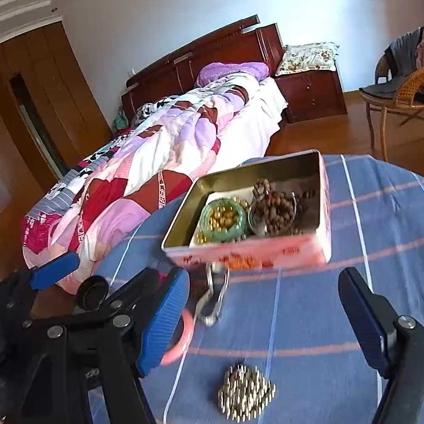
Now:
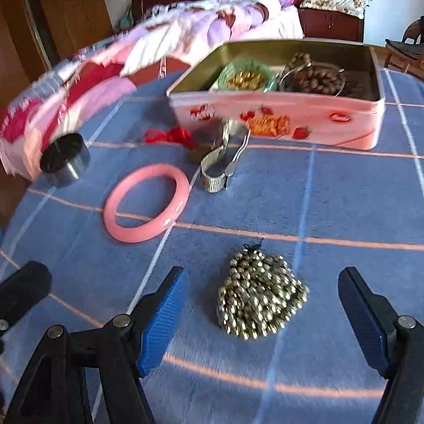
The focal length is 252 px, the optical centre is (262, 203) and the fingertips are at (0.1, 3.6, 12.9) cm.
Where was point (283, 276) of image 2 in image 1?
[258, 383]
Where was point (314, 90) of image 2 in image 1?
[273, 221]
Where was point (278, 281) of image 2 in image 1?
[254, 387]
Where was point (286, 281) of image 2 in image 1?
[260, 386]
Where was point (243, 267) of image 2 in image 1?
[232, 380]
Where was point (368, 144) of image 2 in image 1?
[322, 259]
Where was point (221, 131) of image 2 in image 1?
[206, 277]
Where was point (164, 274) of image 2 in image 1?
[185, 385]
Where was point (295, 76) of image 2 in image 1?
[259, 205]
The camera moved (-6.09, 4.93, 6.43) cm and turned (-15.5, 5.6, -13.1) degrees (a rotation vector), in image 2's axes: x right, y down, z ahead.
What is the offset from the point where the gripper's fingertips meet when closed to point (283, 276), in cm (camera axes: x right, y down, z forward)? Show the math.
Same point in image 1: (258, 383)
Lens distortion: too large to triangulate
Estimated depth ≈ 13.3 cm
Right of the camera = (x − centre x) × depth / focal length = (283 − 262) × 13.3 / 252 = 1.1 cm
Down from the camera = (y − centre y) × depth / focal length = (276 − 203) × 13.3 / 252 = 3.9 cm
From the fingertips = (right, down, depth) − fingertips = (1.1, 3.9, 13.3) − (0.1, 3.6, 12.9) = (1.0, 0.3, 0.4) cm
Between the fingers? yes
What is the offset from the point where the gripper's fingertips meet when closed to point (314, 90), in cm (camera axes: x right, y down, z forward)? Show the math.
Same point in image 1: (273, 221)
Lens distortion: too large to triangulate
Estimated depth ≈ 21.8 cm
Right of the camera ≈ 4.9 cm
Down from the camera ≈ -10.7 cm
From the fingertips = (right, down, depth) − fingertips = (4.9, -10.7, 21.8) − (0.1, 3.6, 12.9) = (4.8, -14.3, 8.9) cm
Between the fingers? no
